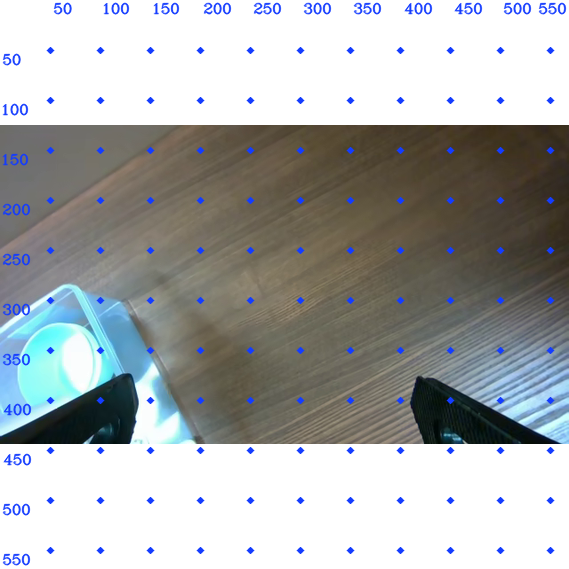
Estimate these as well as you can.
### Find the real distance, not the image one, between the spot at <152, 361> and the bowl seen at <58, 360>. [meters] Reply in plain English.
The distance from the spot at <152, 361> to the bowl seen at <58, 360> is 0.148 m.

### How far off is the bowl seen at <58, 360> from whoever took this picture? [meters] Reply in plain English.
The distance from the camera to the bowl seen at <58, 360> is 0.437 m.

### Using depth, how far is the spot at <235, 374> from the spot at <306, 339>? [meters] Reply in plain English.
Taking depth into account, the spot at <235, 374> and the spot at <306, 339> are 0.114 m apart.

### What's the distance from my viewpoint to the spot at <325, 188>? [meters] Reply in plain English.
The estimated depth of the spot at <325, 188> from the camera is 0.435 m.

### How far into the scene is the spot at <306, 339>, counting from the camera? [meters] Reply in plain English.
The distance from the camera to the spot at <306, 339> is 0.402 m.

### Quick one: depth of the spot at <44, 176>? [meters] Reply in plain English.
The spot at <44, 176> is at a depth of 0.454 m.

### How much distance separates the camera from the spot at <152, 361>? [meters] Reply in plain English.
The spot at <152, 361> is at a depth of 0.432 m.

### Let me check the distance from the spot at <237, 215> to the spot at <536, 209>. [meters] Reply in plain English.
The spot at <237, 215> and the spot at <536, 209> sit about 0.414 m from each other.

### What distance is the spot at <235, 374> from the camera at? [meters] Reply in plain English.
The spot at <235, 374> is at a depth of 0.410 m.

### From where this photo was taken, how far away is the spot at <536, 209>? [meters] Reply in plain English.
The picture puts the spot at <536, 209> at a depth of 0.381 m.

